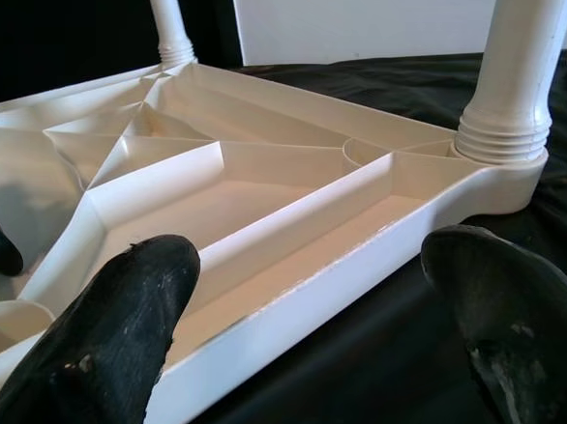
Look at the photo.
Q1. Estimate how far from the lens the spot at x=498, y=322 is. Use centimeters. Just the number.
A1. 7.1

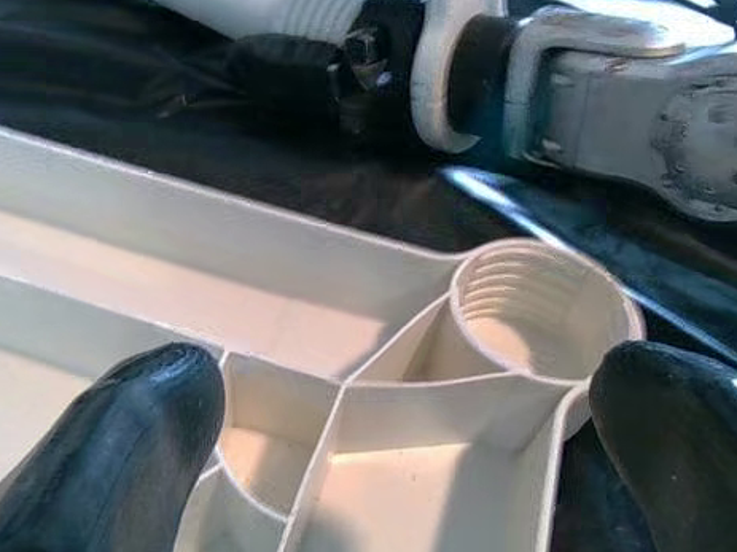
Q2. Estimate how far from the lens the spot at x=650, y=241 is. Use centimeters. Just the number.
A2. 25.7

